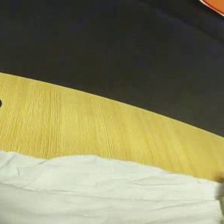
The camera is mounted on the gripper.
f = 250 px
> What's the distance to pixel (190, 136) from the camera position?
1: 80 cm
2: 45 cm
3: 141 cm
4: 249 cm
1: 80 cm
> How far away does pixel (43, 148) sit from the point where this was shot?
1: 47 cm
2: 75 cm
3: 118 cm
1: 47 cm
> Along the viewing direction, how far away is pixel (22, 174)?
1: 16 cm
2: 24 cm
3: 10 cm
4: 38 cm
4: 38 cm
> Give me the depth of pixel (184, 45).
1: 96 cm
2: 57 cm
2: 57 cm
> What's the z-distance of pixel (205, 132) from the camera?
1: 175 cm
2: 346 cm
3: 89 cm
3: 89 cm
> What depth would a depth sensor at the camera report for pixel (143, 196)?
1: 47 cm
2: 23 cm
1: 47 cm
